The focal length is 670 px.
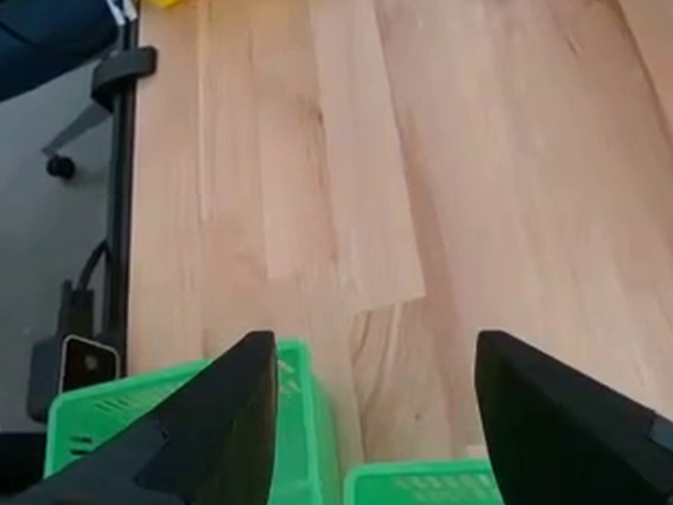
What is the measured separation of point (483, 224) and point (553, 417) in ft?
0.933

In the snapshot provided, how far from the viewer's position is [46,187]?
1.760m

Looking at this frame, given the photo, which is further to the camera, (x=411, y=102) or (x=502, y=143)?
(x=411, y=102)

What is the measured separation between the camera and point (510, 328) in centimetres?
33.3

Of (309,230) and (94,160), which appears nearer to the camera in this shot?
(309,230)

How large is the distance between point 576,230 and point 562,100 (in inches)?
3.11

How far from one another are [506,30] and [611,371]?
211 mm

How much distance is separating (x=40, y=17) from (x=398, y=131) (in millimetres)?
639

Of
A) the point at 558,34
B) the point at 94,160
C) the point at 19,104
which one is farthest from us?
the point at 19,104

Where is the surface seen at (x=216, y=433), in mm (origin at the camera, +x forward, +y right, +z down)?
(69, -12, 19)

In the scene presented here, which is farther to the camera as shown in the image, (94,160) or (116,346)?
(94,160)

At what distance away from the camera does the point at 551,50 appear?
384 mm

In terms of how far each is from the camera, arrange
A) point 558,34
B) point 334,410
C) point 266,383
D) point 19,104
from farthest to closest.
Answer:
point 19,104 > point 558,34 > point 334,410 > point 266,383

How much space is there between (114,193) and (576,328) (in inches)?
12.88

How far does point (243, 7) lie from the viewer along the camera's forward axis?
19.76 inches

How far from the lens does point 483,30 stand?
408 millimetres

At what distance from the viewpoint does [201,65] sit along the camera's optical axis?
19.46 inches

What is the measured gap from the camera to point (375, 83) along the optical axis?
16.67 inches

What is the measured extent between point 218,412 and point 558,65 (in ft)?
1.168

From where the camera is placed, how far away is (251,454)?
0.264 feet

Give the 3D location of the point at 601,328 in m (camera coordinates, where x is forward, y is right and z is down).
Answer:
(0.316, 0.124, 0.035)

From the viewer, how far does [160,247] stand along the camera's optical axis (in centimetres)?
44.2

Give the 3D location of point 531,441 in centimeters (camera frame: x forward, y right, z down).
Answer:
(8.8, 2.5, 2.5)
